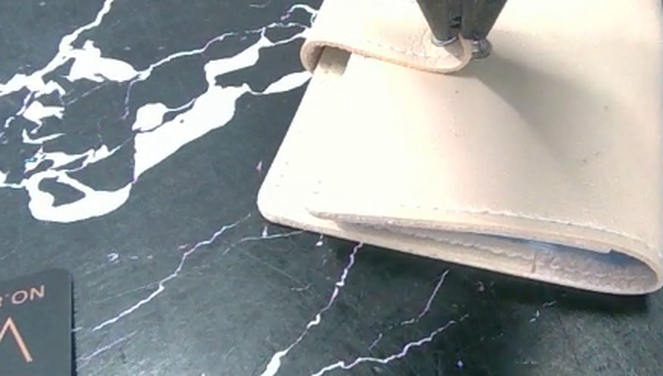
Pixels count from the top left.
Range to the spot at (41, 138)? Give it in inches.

6.4

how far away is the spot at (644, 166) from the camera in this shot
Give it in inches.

5.0

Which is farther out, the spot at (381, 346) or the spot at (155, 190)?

spot at (155, 190)

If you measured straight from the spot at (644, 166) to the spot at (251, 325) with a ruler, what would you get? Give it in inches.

3.3

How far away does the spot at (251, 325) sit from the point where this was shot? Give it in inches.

5.2

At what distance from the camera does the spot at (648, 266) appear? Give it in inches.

4.8

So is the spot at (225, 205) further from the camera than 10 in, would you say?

No.

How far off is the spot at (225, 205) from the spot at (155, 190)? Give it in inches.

0.6

